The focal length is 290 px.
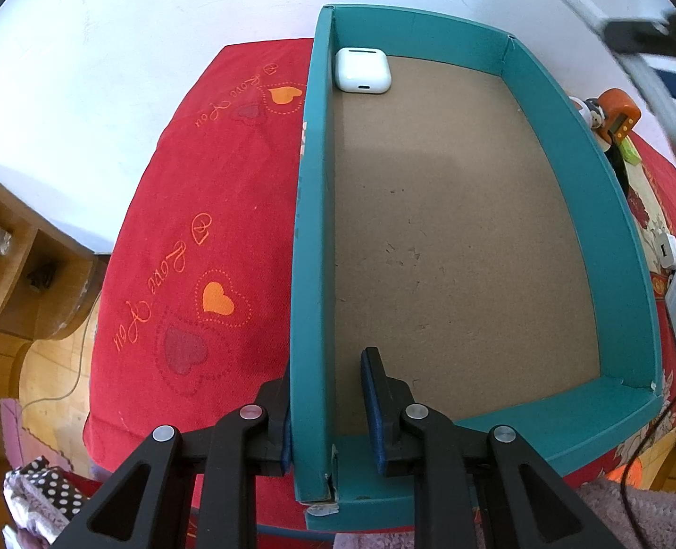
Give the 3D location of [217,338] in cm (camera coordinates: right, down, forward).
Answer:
(-5.8, 3.1, 12.9)

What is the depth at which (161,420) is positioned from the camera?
0.371ft

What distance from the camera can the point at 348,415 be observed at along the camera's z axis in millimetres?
118

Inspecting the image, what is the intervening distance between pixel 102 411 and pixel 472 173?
269 mm

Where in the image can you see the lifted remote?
[657, 93]

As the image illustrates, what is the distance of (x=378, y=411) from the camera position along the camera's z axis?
77 mm

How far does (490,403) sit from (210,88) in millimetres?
303

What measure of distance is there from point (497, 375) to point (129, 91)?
493mm

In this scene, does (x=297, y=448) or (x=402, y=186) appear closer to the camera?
(x=297, y=448)

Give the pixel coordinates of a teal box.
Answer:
(620, 230)

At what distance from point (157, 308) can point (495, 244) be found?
18.8 cm

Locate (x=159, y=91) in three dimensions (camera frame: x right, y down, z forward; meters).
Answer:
(-0.235, -0.244, 0.272)

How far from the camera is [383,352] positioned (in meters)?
0.128

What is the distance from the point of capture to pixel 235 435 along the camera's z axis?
0.064m

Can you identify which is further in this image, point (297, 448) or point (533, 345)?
point (533, 345)

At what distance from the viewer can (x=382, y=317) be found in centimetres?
13.4

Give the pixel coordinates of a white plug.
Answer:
(667, 251)

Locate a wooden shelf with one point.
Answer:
[2,268]

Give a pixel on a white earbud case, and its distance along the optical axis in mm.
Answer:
(363,70), 172 mm

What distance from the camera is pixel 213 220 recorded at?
0.491ft

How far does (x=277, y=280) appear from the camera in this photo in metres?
0.138

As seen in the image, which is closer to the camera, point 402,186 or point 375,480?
point 375,480
